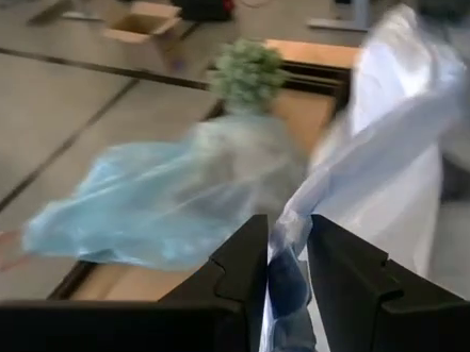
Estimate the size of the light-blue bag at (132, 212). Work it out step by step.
Real size ≈ 40.6 cm
Edges: (22, 243), (305, 165)
Size in the image = √((305 − 22)² + (243 − 165)²) = 294 px
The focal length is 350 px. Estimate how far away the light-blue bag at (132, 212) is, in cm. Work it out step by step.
Distance from the camera = focal length × real size ÷ size in the image = 350 × 40.6 ÷ 294 = 48.3 cm
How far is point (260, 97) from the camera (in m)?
0.625
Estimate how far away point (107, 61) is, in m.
2.605
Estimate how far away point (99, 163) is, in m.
0.529
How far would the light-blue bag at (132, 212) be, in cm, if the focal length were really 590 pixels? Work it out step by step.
Distance from the camera = focal length × real size ÷ size in the image = 590 × 40.6 ÷ 294 = 81.5 cm
